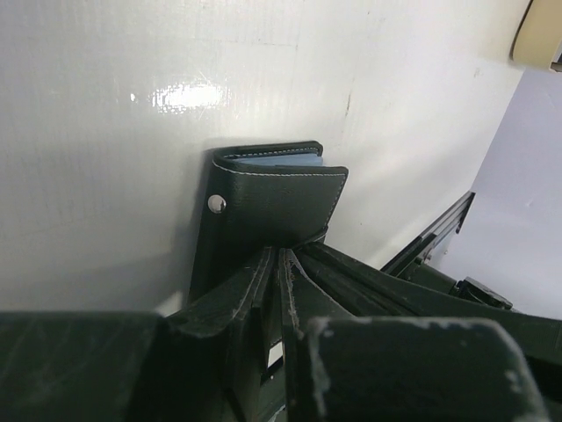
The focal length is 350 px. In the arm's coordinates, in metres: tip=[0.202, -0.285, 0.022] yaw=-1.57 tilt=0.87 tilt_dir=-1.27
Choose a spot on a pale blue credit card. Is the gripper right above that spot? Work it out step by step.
Pale blue credit card: at (274, 162)
Where the gripper would land: (274, 251)
Gap right in the image ≈ 0.011 m
Gap up in the image ≈ 0.036 m
Image right, in the arm's axes = (cos(yaw), sin(yaw)) = (cos(-1.57), sin(-1.57)) = (0.001, -1.000)
Image up, in the arm's axes = (-sin(yaw), cos(yaw)) = (1.000, 0.001)
Move = gap right × image right + gap up × image up = 0.011 × (0.001, -1.000) + 0.036 × (1.000, 0.001) = (0.036, -0.011) m
Goal = tip + move = (0.202, -0.285) + (0.036, -0.011) = (0.238, -0.296) m
Distance to move = √(0.036² + (-0.011)²) = 0.038 m
Lined up (within 0.02 m)? 0.038 ≥ 0.02, so no
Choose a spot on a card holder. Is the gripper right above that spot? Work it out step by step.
Card holder: at (279, 205)
Where the gripper would land: (274, 251)
Gap right in the image ≈ 0.004 m
Gap up in the image ≈ 0.023 m
Image right, in the arm's axes = (cos(yaw), sin(yaw)) = (cos(-1.57), sin(-1.57)) = (0.001, -1.000)
Image up, in the arm's axes = (-sin(yaw), cos(yaw)) = (1.000, 0.001)
Move = gap right × image right + gap up × image up = 0.004 × (0.001, -1.000) + 0.023 × (1.000, 0.001) = (0.023, -0.004) m
Goal = tip + move = (0.202, -0.285) + (0.023, -0.004) = (0.225, -0.289) m
Distance to move = √(0.023² + (-0.004)²) = 0.023 m
Lined up (within 0.02 m)? 0.023 ≥ 0.02, so no
